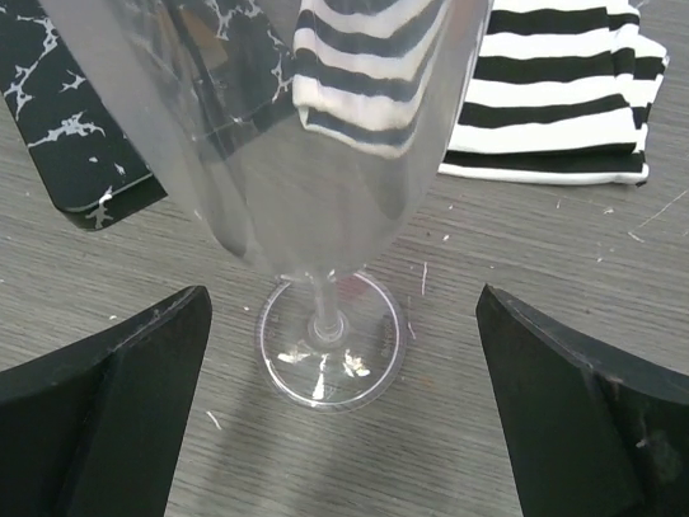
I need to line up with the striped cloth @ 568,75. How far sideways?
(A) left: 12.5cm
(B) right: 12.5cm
(B) right: 12.5cm
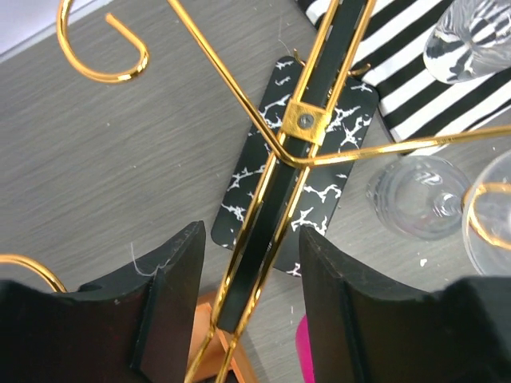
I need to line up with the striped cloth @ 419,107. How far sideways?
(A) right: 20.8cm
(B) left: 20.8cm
(A) right: 20.8cm
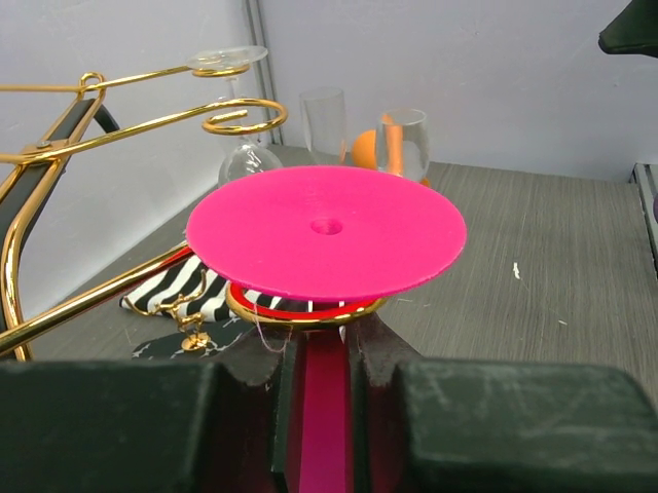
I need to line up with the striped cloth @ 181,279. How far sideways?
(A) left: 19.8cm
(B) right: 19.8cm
(A) left: 19.8cm
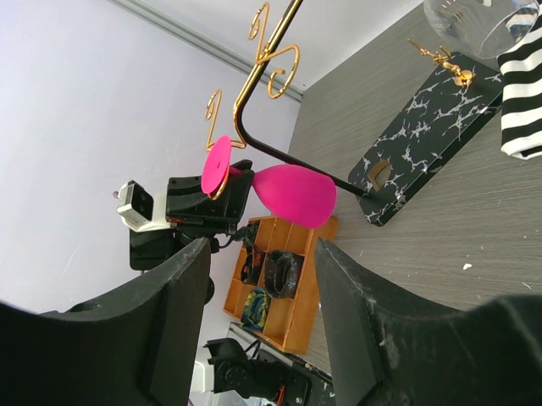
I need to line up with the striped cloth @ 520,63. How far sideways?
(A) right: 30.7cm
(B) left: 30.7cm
(A) right: 30.7cm
